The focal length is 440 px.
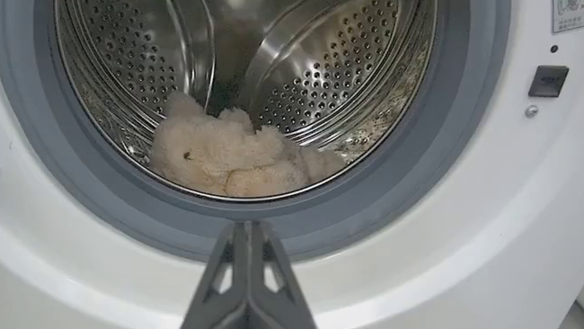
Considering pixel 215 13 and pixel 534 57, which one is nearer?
pixel 534 57

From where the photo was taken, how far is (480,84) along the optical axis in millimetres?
323

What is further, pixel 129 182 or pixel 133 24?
pixel 133 24

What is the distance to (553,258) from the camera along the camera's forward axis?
38.5 cm

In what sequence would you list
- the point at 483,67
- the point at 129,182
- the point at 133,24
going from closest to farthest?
the point at 483,67
the point at 129,182
the point at 133,24

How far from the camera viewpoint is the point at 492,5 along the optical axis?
0.980ft

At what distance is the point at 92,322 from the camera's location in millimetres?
370

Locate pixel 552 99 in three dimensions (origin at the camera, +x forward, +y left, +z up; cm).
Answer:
(33.8, -18.8, 4.7)

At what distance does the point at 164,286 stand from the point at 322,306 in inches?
5.92

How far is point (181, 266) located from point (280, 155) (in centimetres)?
19.4

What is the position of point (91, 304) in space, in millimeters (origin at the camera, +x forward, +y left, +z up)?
(370, 180, -125)

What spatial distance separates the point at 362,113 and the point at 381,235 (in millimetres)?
367

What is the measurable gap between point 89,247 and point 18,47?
16.8cm

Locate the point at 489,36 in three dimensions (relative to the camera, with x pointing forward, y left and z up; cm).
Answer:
(30.8, -12.9, 8.4)

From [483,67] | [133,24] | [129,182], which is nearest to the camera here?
[483,67]

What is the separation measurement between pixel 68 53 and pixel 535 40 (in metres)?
0.350

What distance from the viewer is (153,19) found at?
2.133 ft

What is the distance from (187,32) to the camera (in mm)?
664

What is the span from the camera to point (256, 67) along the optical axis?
0.706 meters

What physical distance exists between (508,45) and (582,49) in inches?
2.10

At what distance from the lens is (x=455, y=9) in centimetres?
31.4

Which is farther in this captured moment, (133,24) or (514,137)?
(133,24)

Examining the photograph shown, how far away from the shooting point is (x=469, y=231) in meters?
0.388
